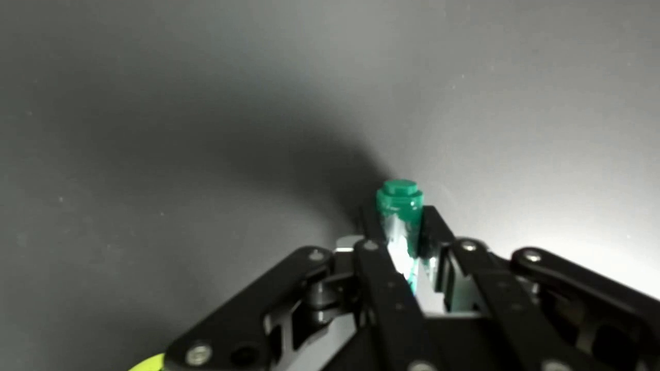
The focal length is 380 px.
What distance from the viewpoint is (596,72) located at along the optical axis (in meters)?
0.180

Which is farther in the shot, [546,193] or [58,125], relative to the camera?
[546,193]

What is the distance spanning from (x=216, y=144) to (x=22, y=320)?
12.3 centimetres

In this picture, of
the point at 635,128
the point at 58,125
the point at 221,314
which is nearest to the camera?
the point at 221,314

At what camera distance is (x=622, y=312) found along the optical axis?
3.76 inches

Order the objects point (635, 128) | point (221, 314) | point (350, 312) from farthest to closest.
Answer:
1. point (635, 128)
2. point (350, 312)
3. point (221, 314)

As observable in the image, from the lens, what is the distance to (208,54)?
0.163 m

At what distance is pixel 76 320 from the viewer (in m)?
0.178

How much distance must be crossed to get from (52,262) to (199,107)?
9.8 cm

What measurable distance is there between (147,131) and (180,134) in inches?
0.56

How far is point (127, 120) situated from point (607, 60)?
0.728 ft

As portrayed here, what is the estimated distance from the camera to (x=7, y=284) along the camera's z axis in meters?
0.172

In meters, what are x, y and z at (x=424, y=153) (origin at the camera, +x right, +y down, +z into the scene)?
(0.044, -0.016, 0.179)

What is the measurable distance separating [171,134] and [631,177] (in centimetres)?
22.6

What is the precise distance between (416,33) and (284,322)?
135mm

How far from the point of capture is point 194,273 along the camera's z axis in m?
0.180

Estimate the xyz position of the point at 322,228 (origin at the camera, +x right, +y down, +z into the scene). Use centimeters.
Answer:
(-0.4, 2.0, 18.1)

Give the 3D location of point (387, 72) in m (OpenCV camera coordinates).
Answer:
(0.025, -0.052, 0.171)

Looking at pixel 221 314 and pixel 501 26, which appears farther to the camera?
pixel 501 26

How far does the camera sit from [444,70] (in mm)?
173

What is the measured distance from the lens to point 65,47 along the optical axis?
0.157 m

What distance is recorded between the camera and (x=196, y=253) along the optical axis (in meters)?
0.178
